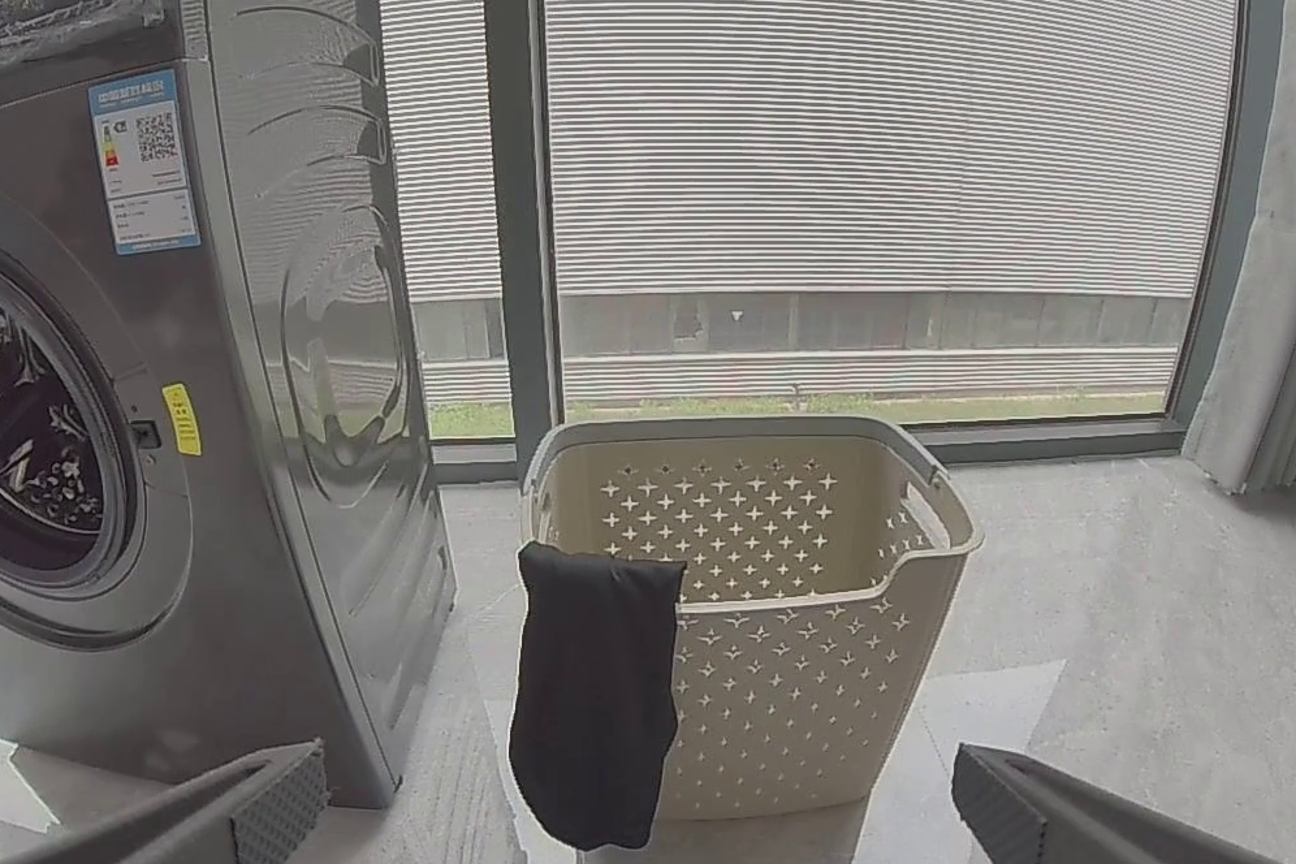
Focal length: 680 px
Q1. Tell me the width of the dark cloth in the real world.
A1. around 0.119 m

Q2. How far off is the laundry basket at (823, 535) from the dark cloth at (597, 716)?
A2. around 0.377 m

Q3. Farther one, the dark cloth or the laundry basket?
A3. the laundry basket

